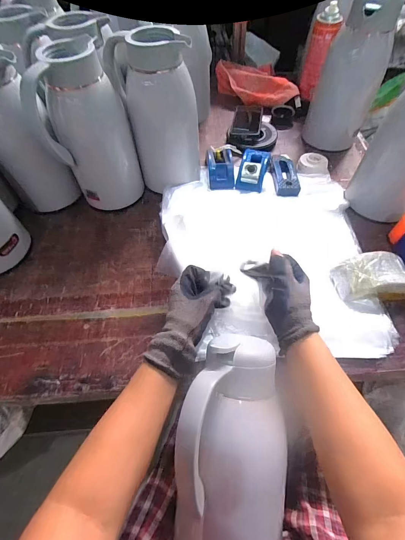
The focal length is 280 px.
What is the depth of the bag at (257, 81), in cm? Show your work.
Edge pixels: (215, 77), (299, 96)
True size: about 25.7 cm
Size in the image = sqrt((299 - 215)^2 + (96 - 77)^2) = 86 px
Depth = focal length * true size / size in the image = 280 * 25.7 / 86 = 83.7 cm
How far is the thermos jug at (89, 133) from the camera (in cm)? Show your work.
Edge pixels: (44, 45), (123, 209)
True size: about 34.7 cm
Size in the image = sqrt((123 - 44)^2 + (209 - 45)^2) = 182 px
Depth = focal length * true size / size in the image = 280 * 34.7 / 182 = 53.4 cm
